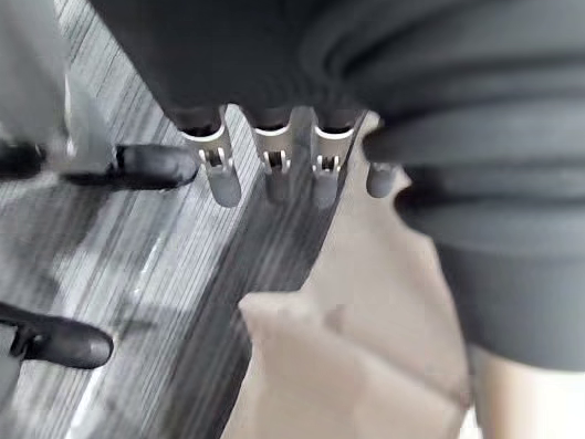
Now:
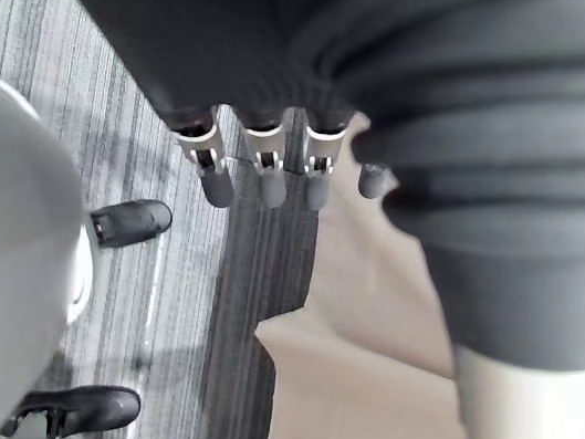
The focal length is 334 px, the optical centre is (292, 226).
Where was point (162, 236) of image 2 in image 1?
[181, 188]
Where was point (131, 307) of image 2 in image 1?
[131, 251]
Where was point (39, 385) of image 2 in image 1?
[19, 301]
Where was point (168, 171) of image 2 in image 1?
hidden
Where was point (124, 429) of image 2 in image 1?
[89, 373]
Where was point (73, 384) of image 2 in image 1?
[53, 311]
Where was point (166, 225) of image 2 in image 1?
[189, 177]
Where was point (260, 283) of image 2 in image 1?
[266, 265]
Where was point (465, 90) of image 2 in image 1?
on the gripper
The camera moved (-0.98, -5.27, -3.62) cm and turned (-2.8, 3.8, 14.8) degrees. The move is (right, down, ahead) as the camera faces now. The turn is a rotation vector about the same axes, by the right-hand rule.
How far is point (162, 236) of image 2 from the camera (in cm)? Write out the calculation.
In image 1: (181, 188)
Lens distortion: small
With the camera's turn undone = (181, 188) rotated by (2.8, -3.8, -14.8) degrees = (147, 204)
Disparity in y = 204 − 236 = -32 px
Pixels from centre = 204 − 226 = -22 px
Depth = (focal length × move down − pixels from centre × move ahead) ÷ disparity = (334 × (-5.27) − (-22) × (-3.62)) ÷ (-32) = (-1760.18 − 79.64) ÷ (-32) = -1839.82 ÷ (-32) = 57.5 cm
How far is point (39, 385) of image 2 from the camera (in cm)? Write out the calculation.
In image 1: (19, 301)
Lens distortion: small
With the camera's turn undone = (19, 301) rotated by (2.8, -3.8, -14.8) degrees = (13, 360)
Disparity in x = 13 − 39 = -26 px
Pixels from centre = 13 − 292 = -279 px
Depth = (focal length × move right − pixels from centre × move ahead) ÷ disparity = (334 × (-0.98) − (-279) × (-3.62)) ÷ (-26) = (-327.32 − 1009.98) ÷ (-26) = -1337.3 ÷ (-26) = 51.4 cm
